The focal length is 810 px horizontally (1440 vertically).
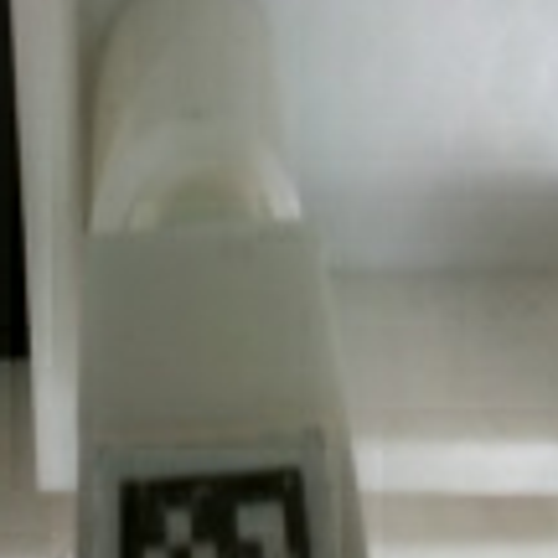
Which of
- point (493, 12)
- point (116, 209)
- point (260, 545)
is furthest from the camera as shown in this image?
point (493, 12)

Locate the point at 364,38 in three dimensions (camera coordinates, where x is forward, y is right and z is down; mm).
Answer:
(141, 14, -23)

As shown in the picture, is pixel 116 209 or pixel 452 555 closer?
pixel 116 209

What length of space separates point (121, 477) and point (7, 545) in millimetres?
66

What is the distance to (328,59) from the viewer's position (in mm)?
141

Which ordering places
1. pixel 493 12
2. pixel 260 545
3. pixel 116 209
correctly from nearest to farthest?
pixel 260 545 → pixel 116 209 → pixel 493 12

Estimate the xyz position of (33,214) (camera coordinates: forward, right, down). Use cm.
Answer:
(11.4, -3.5, -0.5)

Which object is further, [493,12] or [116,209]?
[493,12]

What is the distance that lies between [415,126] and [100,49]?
0.056 m

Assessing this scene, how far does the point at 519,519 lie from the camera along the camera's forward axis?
5.89 inches

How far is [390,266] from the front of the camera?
159 millimetres

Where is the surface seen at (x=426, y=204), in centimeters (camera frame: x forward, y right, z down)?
(15.5, 2.7, -0.8)

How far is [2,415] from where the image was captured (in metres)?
0.145

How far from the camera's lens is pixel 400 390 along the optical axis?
5.77 inches

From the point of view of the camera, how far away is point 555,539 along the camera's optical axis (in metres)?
0.152

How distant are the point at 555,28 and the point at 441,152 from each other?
22mm

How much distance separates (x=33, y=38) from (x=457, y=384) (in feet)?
0.270

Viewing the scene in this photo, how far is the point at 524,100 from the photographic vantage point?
0.150 meters

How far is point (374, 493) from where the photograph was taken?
144 mm

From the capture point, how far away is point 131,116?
0.121m

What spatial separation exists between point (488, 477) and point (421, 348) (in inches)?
0.67

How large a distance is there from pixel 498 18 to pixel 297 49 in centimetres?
3.4
